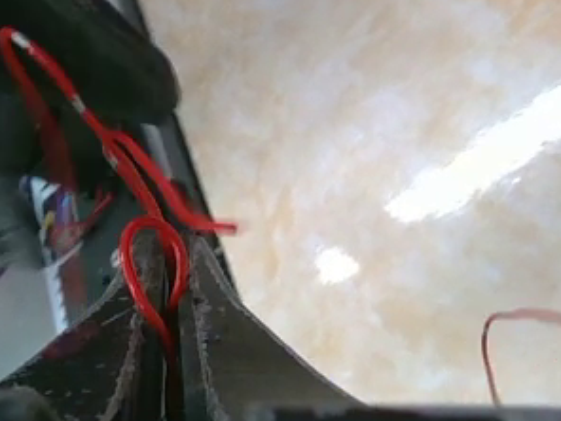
depth of the surface at (266, 50)	0.45 meters.
farther item, the surface at (253, 23) vs the surface at (88, 416)	The surface at (253, 23).
the surface at (554, 99) camera depth	0.34 meters.
distance camera to the surface at (514, 114)	0.35 meters.
